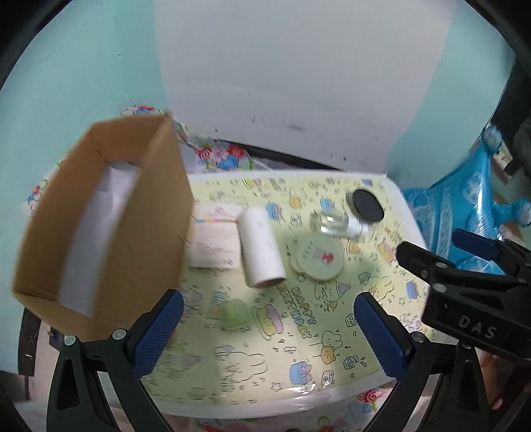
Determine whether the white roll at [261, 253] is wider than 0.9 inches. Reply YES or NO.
YES

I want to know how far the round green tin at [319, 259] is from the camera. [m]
That's 0.294 metres.

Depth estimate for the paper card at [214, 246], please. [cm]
Close to 29.1 centimetres.

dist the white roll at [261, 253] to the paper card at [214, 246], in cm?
Around 7.2 centimetres.

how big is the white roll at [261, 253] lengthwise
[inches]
Maybe 4.6 inches.

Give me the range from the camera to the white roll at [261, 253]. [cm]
Roughly 27.0 centimetres.

